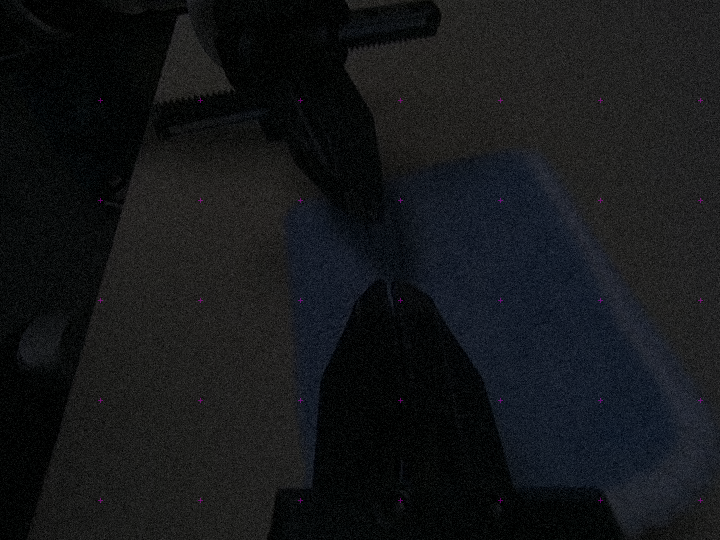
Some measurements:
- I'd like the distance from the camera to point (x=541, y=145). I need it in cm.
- About 25.2 centimetres from the camera.
